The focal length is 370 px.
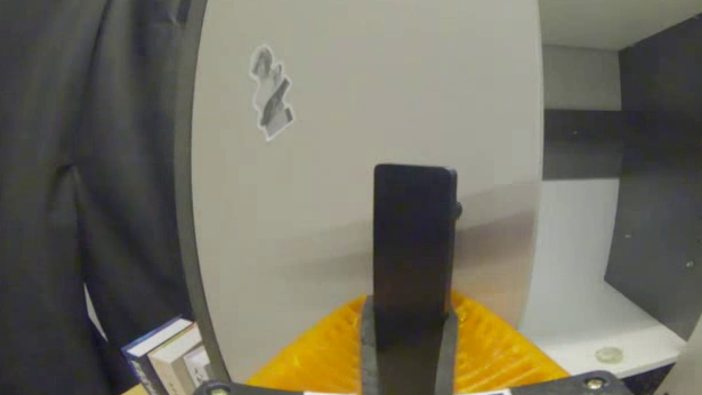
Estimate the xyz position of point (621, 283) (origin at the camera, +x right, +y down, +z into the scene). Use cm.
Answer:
(37.0, 16.4, 40.5)

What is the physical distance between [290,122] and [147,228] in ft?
2.312

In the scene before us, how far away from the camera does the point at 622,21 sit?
0.872 ft

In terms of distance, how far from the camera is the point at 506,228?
14.7 centimetres

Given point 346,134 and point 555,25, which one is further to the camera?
point 555,25

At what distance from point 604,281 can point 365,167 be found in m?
0.495

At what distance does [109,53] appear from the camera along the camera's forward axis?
0.615 m

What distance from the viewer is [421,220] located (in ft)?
0.379

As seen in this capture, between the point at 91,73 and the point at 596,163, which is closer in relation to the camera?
the point at 596,163

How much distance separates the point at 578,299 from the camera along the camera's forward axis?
1.426ft

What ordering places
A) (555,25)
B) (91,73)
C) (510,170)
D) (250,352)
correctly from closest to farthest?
(510,170) < (250,352) < (555,25) < (91,73)

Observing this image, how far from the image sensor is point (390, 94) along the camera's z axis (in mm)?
161

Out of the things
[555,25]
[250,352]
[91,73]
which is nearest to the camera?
[250,352]

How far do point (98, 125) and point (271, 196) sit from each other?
0.715m

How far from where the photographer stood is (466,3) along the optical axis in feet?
0.469

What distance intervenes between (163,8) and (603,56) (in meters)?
0.824

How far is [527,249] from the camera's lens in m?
0.147

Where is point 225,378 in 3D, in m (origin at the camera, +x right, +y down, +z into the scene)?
(-0.089, 0.145, 0.213)

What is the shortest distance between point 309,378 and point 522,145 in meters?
0.130

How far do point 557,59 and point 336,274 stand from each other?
40.7 centimetres

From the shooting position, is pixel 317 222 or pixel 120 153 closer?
pixel 317 222

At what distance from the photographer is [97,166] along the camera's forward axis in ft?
2.216

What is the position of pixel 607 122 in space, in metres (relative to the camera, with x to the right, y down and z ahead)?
(0.340, -0.098, 0.388)
